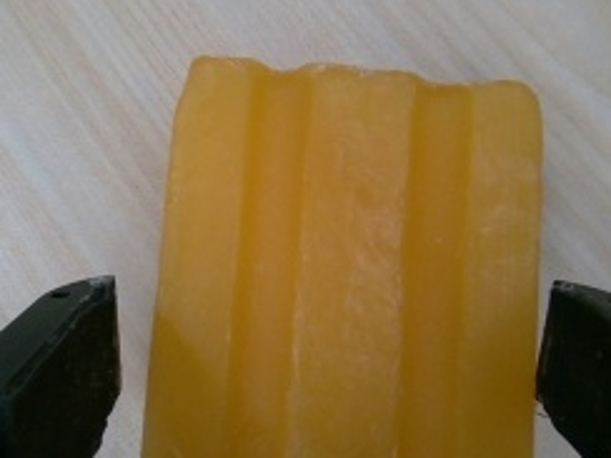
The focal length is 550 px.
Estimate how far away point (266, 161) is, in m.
0.11
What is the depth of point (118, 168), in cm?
13.2
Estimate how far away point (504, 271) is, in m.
0.10
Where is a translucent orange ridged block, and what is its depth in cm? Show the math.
Location: (346, 329)
Edges: (155, 310), (536, 322)
Span in pixels = sqrt((536 - 155)^2 + (322 - 310)^2) = 381 px
Real span: about 6.6 cm
Distance from the camera = focal length * real span / span in pixels = 550 * 6.6 / 381 = 9.5 cm
